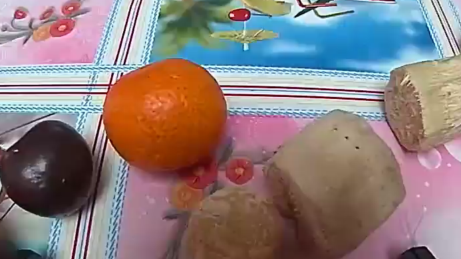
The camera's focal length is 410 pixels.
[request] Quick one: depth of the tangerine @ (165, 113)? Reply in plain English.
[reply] The tangerine @ (165, 113) is at a depth of 4.2 inches.
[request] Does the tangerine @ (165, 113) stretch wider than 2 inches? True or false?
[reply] false
